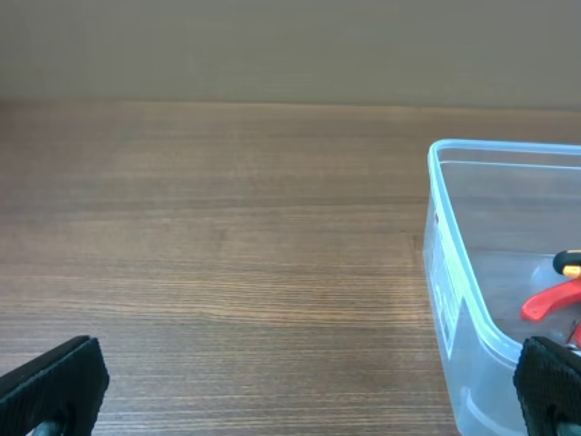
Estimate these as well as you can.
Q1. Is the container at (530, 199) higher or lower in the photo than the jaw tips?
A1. higher

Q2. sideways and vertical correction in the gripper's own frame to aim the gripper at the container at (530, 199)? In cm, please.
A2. right by 16.3; down by 7.1

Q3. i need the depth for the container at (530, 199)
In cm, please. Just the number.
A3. 32.9

